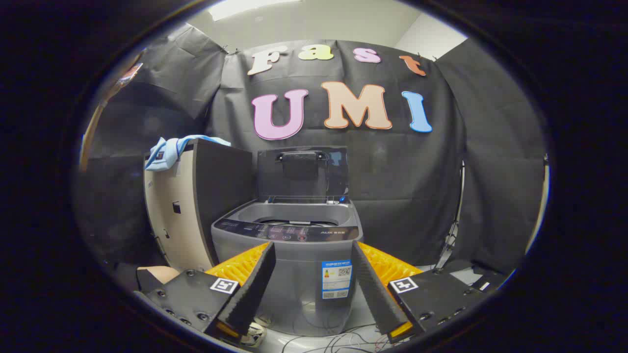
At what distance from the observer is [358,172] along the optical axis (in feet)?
2.325

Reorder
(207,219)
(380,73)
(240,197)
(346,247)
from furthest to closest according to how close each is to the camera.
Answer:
(380,73) > (240,197) > (207,219) > (346,247)

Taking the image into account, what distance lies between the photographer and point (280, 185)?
599mm

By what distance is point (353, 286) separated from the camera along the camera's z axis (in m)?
0.292

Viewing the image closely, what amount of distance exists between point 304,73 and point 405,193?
0.876 meters

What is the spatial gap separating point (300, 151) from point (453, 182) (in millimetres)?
858

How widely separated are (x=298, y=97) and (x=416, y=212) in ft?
2.902

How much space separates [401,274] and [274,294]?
1.170ft

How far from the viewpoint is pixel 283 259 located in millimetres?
277

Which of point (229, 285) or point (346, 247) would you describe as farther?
point (346, 247)

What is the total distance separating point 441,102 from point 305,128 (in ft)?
2.806

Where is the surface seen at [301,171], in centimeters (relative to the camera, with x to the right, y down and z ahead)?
(-5.8, -4.6, 57.6)

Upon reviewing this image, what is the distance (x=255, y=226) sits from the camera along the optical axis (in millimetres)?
344

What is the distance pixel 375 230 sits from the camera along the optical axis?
0.726 meters

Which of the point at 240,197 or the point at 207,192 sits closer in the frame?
the point at 207,192

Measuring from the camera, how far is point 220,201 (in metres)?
0.391

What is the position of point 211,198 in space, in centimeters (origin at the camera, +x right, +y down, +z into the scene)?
(-27.5, 4.5, 35.0)

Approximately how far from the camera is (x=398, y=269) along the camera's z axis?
86 millimetres

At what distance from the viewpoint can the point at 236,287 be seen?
0.202ft

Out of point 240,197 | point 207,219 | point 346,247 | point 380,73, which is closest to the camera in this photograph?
point 346,247

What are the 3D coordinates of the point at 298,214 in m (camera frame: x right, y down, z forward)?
(-0.071, 0.128, 0.551)

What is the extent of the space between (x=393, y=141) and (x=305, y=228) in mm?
618

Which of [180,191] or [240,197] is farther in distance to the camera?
[240,197]
